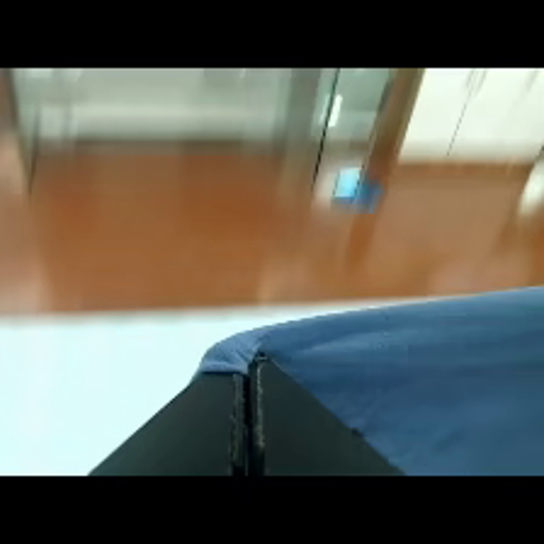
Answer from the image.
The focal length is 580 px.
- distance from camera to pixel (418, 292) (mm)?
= 1058
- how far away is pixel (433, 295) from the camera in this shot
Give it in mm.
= 1056
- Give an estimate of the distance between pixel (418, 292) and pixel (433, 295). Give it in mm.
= 26
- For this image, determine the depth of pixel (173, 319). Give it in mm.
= 931
